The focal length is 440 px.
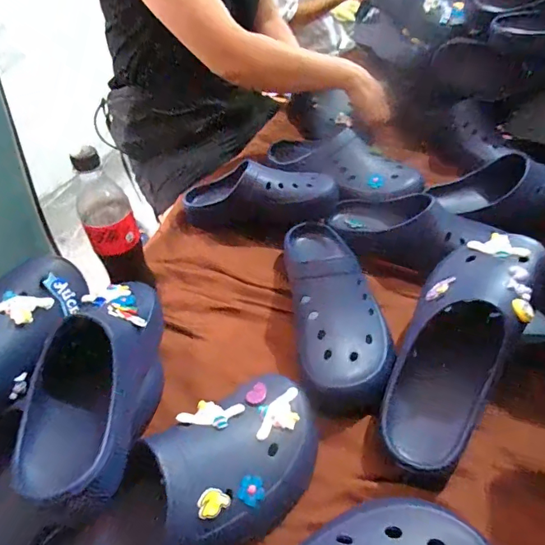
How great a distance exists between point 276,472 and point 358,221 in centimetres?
43.6

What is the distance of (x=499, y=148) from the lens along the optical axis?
0.801 m

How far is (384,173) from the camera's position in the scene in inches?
29.35

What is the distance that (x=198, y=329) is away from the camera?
0.599 metres

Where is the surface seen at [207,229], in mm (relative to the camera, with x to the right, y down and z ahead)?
(-107, -71, 733)

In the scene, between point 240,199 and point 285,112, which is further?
point 285,112

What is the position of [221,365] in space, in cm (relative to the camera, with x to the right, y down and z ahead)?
(-6.6, 12.0, 56.8)

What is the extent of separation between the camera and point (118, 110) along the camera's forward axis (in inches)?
36.92

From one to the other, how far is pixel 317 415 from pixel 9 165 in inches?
21.02

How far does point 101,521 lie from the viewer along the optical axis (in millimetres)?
389

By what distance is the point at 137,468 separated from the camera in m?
0.400

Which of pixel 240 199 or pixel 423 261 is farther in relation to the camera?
pixel 240 199

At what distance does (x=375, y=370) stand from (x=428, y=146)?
1.795 feet

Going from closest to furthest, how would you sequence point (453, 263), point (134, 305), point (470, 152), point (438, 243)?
point (134, 305), point (453, 263), point (438, 243), point (470, 152)

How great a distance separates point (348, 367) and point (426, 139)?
56.8cm

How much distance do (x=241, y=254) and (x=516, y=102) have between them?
578 millimetres

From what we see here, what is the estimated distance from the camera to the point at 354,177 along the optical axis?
75.5cm

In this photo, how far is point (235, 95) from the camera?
1.042m

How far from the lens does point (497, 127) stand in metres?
0.826

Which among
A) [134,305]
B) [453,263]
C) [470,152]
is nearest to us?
[134,305]

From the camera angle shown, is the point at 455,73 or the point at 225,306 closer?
the point at 225,306

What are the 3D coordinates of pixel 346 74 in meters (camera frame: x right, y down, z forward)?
(0.147, -0.391, 0.874)

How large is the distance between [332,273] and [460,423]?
217mm
